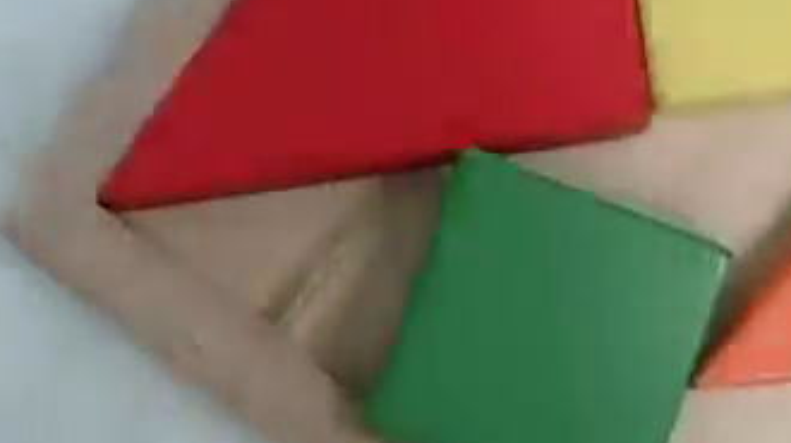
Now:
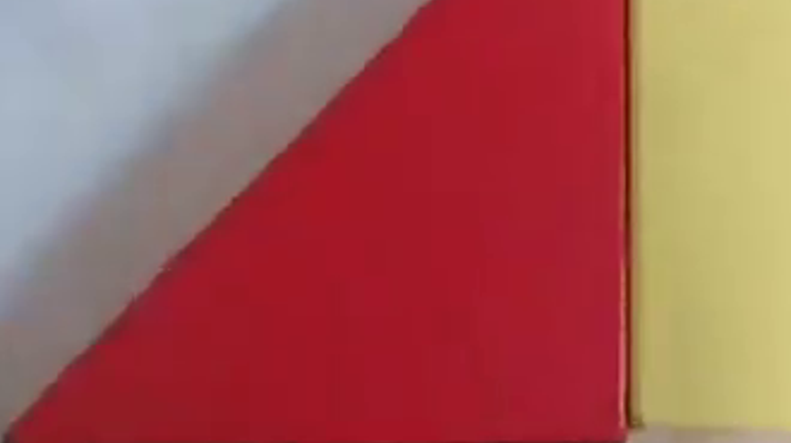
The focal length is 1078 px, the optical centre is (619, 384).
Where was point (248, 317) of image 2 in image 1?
[293, 54]
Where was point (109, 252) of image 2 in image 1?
[164, 16]
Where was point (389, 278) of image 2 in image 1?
[413, 0]
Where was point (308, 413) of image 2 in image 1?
[358, 134]
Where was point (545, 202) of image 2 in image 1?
out of view
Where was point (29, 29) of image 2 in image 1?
out of view
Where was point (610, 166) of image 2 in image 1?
out of view
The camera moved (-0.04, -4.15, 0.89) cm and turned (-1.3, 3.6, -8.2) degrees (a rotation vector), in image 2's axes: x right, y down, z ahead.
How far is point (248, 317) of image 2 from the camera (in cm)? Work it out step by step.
Match in image 1: (293, 54)
Lens distortion: small
Without the rotation = (293, 54) rotated by (1.3, -3.6, 8.2) degrees = (269, -29)
Shift in y = -29 - 317 = -346 px
Pixels from centre = -29 - 384 = -413 px
Depth = (focal length * move down - pixels from centre * move ahead) / shift = (1078 * (-4.15) - (-413) * 0.89) / (-346) = (-4473.7 - (-367.57)) / (-346) = -4106.13 / (-346) = 11.9 cm
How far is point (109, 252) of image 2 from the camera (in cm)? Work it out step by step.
Match in image 1: (164, 16)
Lens distortion: small
Without the rotation = (164, 16) rotated by (1.3, -3.6, 8.2) degrees = (140, -91)
Shift in y = -91 - 252 = -343 px
Pixels from centre = -91 - 384 = -475 px
Depth = (focal length * move down - pixels from centre * move ahead) / shift = (1078 * (-4.15) - (-475) * 0.89) / (-343) = (-4473.7 - (-422.75)) / (-343) = -4050.95 / (-343) = 11.8 cm
